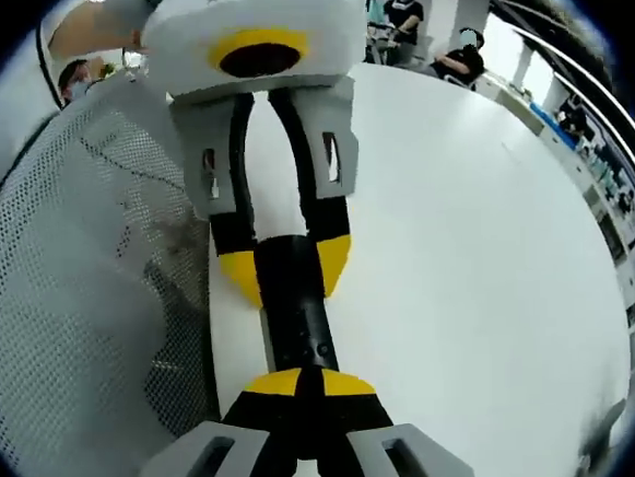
Q: What's the extra depth of the spot at 282,194 beyond the spot at 304,104, in centimetres?
A: 11.1
Q: What's the extra depth of the remote at 295,311 beyond the spot at 234,100, in centimetres?
A: 5.1
Q: What's the extra depth of the spot at 245,314 beyond the spot at 307,138, in centimetres?
A: 3.8
